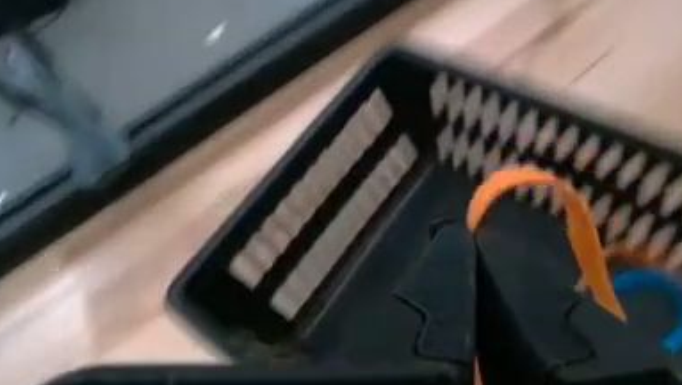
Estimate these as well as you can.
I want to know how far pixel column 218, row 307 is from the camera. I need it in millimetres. 186 millimetres from the camera.
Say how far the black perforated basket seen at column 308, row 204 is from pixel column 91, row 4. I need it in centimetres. Straight line: 209.0 centimetres.
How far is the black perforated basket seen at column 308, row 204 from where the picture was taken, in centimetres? The depth is 19.8 centimetres.
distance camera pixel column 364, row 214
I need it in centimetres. Its depth is about 21.8 centimetres.
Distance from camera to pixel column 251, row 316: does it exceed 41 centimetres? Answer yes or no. no
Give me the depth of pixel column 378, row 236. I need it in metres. It's about 0.222 metres away.
